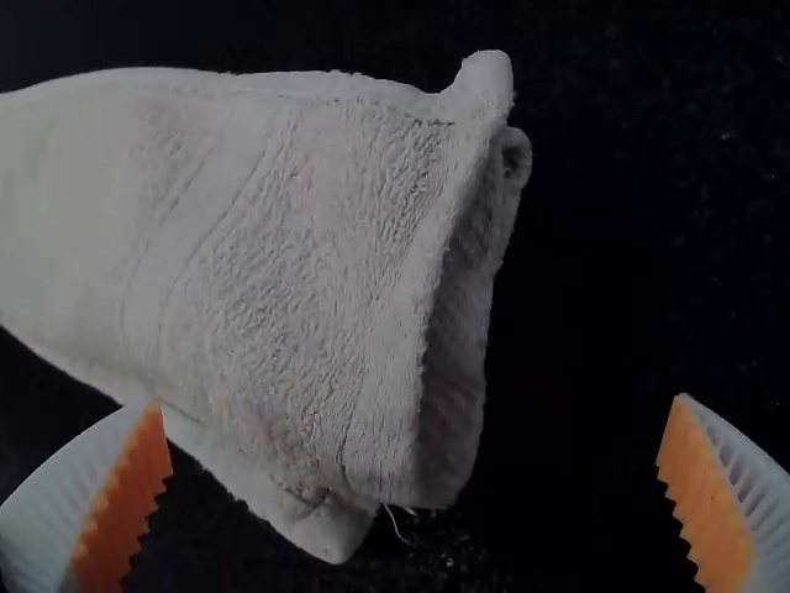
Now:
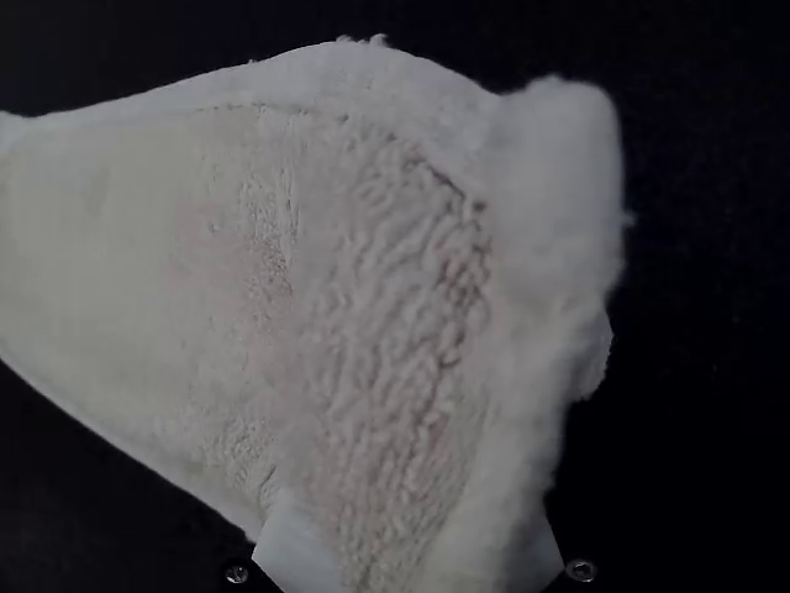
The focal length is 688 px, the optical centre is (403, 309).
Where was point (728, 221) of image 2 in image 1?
[609, 40]
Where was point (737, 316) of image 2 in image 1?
[626, 124]
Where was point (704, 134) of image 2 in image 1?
out of view
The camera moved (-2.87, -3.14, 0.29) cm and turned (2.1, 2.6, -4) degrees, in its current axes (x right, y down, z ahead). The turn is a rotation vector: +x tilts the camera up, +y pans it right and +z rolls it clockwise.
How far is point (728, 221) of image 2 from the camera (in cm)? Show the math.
Match in image 1: (609, 40)
Lens distortion: too large to triangulate
Estimated depth ≈ 13.2 cm
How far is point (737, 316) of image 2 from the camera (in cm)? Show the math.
Match in image 1: (626, 124)
Lens distortion: too large to triangulate
Estimated depth ≈ 12.8 cm
